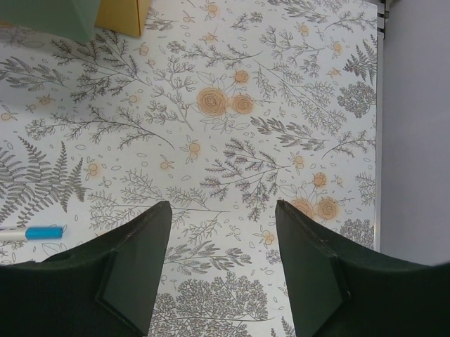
**Question:** How far must the fingertips go to be at the blue pen cap?
**Answer:** 23.0 cm

